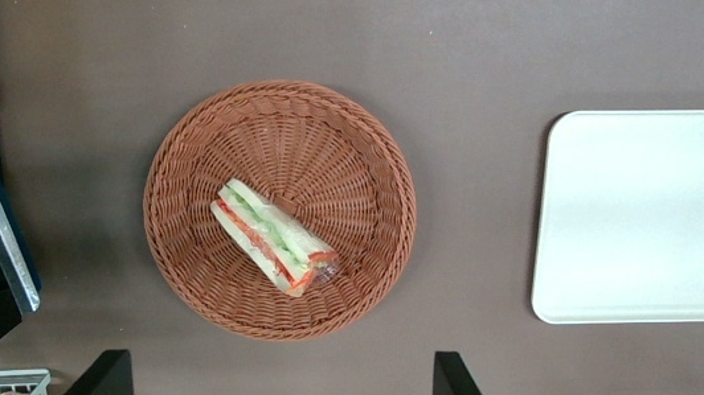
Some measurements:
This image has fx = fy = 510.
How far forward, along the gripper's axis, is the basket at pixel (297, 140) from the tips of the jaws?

Approx. 419mm

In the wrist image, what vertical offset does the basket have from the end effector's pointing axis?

Up: 43mm

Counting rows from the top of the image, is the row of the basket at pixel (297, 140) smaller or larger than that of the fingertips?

Smaller

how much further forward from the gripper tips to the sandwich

Approx. 331mm

